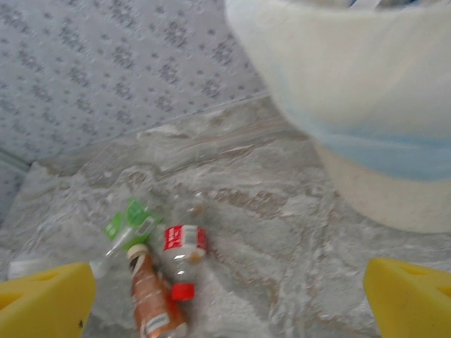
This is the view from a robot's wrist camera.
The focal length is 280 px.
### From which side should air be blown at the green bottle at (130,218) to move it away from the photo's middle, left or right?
right

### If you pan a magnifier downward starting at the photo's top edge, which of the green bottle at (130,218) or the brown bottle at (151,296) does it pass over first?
the green bottle

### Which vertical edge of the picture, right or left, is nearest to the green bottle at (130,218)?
left

